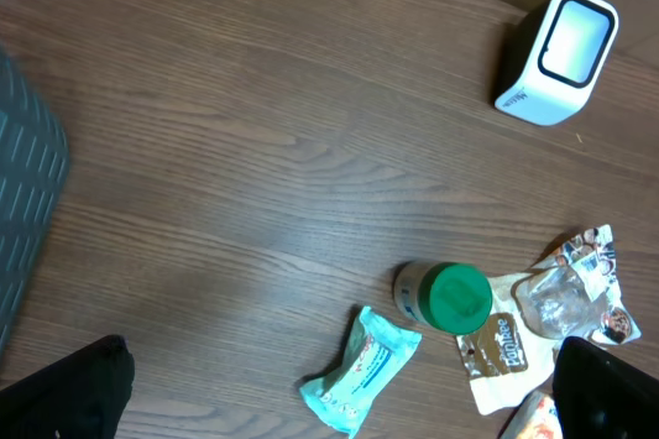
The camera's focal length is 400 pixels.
[request] pointing at the pale green plastic wipes pack: required horizontal and vertical move
Reply in plain English.
[reply] About 1.1 cm to the right and 25.1 cm down.
[request] So how far away from us is the pale green plastic wipes pack in this picture? Reply in plain English.
[reply] Looks like 38.6 cm.
